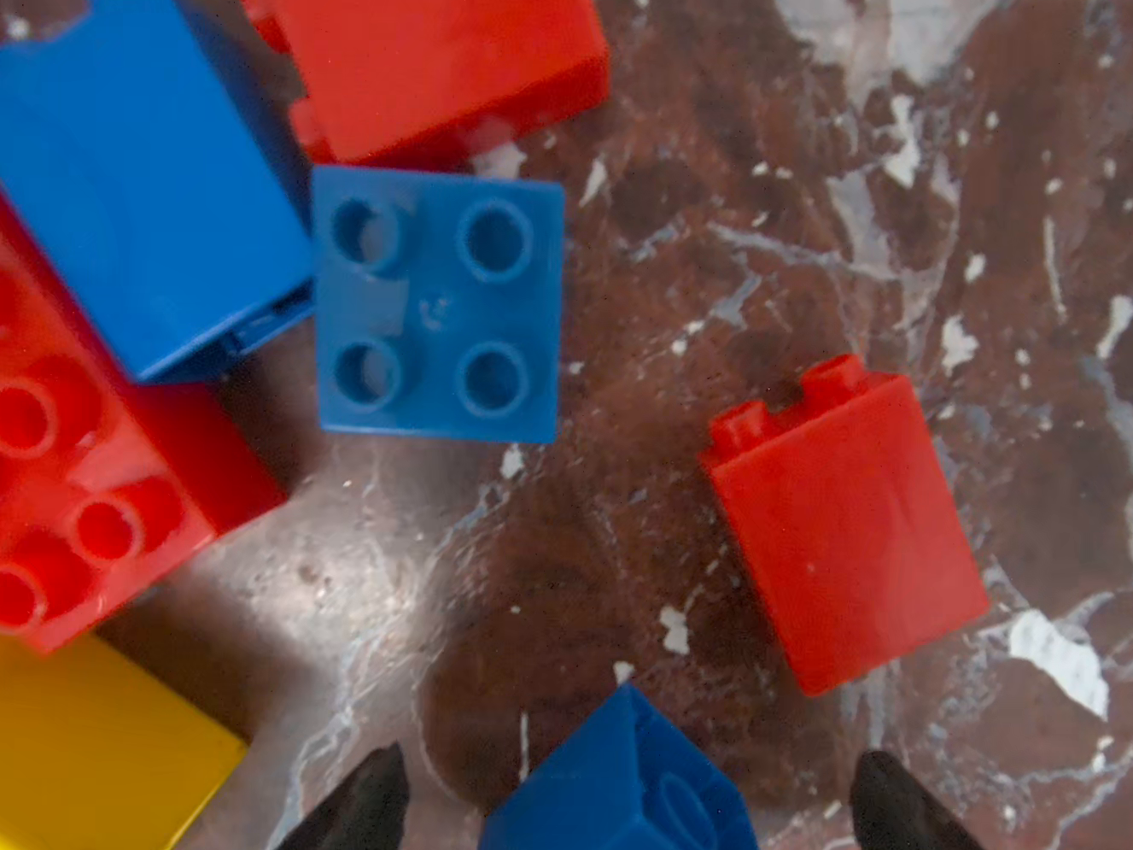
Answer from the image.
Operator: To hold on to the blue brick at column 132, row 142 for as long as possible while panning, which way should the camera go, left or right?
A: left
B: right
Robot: A
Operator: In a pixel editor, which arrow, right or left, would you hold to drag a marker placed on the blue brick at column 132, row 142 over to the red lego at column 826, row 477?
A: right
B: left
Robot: A
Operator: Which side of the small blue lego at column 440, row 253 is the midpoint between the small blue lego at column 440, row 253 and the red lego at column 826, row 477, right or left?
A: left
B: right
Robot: B
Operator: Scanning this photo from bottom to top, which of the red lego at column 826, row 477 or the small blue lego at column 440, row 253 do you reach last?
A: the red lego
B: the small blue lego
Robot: B
